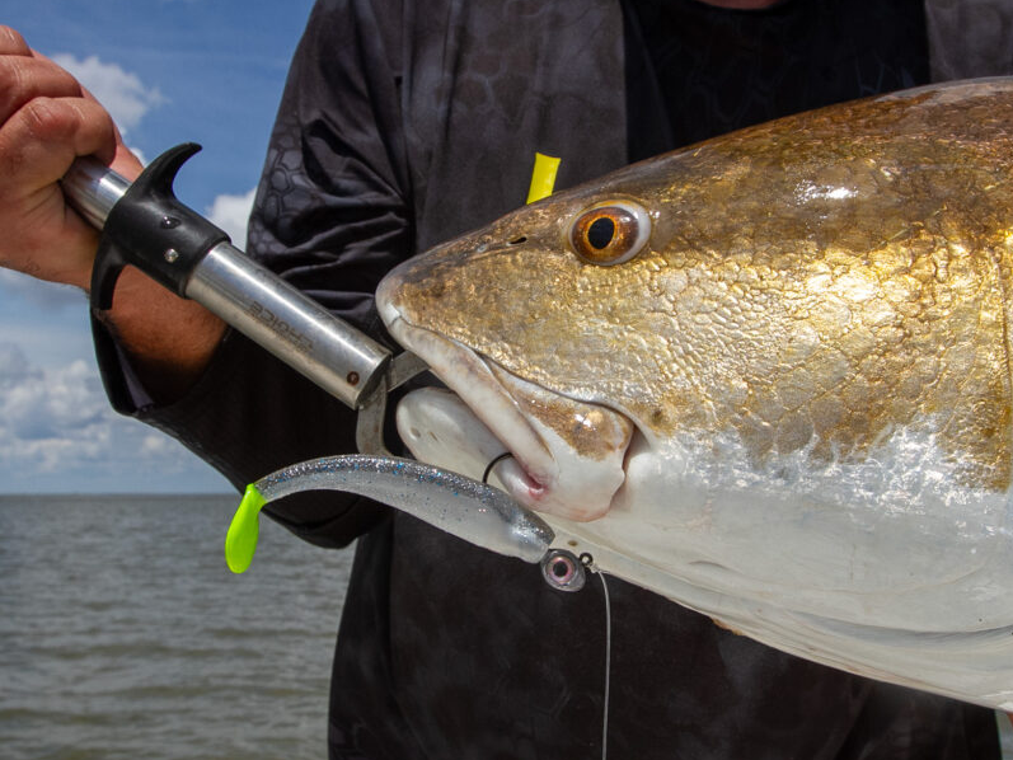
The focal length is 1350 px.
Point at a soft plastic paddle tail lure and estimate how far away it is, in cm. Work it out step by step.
Pixel: (414, 500)
Edges: (251, 486), (576, 559)
Span in the image = √((576 - 251)² + (559 - 486)²) = 333 px
True span ≈ 10.5 cm
Depth = focal length · true span / span in the image = 1350 · 10.5 / 333 = 42.6 cm
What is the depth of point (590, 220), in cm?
44.3
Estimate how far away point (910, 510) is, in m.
0.403
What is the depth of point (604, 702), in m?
0.609
